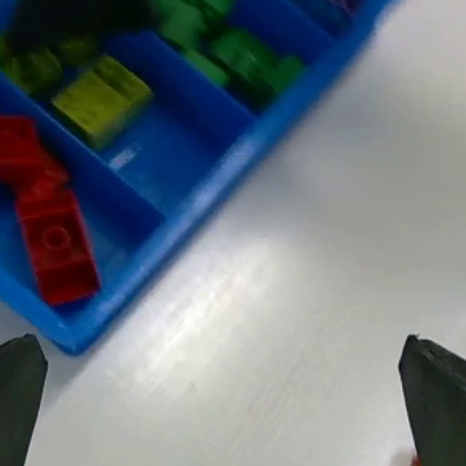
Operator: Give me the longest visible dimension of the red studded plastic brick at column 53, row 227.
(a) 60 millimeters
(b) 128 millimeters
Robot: (a)
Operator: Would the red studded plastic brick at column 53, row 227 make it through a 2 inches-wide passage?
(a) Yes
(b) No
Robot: (a)
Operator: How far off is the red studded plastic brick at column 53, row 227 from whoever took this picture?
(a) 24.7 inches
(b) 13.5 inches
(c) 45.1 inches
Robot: (b)
